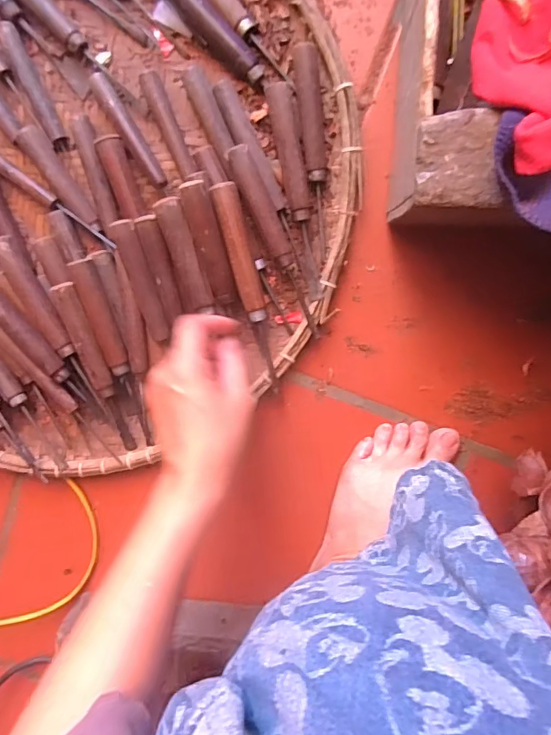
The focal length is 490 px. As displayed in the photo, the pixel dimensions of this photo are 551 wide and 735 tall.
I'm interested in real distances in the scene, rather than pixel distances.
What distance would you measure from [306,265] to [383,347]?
0.348 ft

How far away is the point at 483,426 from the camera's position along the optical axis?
46.6 cm

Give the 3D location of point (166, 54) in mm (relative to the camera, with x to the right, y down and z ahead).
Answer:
(-94, -272, 426)

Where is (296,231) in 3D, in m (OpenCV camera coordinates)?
(0.020, -0.124, 0.442)

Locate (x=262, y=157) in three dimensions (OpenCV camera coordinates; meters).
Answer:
(-0.011, -0.184, 0.427)

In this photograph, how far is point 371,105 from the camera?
0.427 meters

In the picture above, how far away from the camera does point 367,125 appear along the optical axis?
0.430 m

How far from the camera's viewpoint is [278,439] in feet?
1.586

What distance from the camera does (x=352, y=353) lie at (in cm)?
46.6

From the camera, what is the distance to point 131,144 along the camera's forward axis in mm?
427

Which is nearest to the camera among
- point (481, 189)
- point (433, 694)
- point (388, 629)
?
point (433, 694)

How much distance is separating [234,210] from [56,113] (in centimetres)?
18.9

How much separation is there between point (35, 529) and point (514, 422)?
0.496 meters

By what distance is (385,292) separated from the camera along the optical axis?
45.5 centimetres

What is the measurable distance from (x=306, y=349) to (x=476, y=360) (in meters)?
0.161

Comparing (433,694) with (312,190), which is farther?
(312,190)

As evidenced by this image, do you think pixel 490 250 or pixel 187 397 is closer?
pixel 187 397

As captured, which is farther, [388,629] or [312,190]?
[312,190]

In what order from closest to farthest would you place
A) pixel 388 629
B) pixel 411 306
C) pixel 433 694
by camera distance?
pixel 433 694, pixel 388 629, pixel 411 306

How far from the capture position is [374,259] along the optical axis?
0.449 meters

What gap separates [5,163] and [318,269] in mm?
291

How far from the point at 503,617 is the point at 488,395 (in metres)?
0.309

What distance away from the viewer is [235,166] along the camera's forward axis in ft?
1.342
